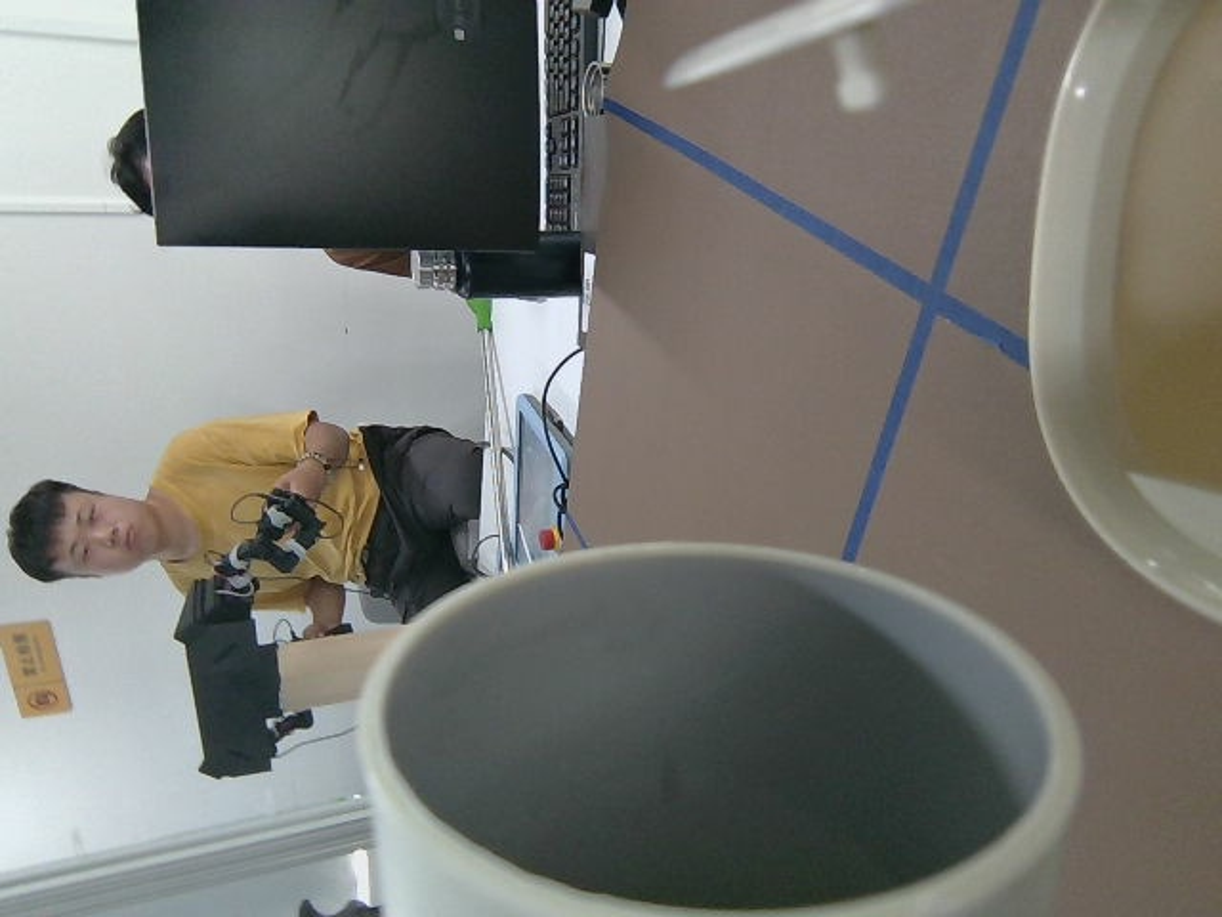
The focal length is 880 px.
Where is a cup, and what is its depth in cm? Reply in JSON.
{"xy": [642, 730], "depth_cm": 14.7}
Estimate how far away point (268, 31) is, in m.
0.688
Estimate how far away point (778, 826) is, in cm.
14.7
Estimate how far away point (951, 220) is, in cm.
38.4
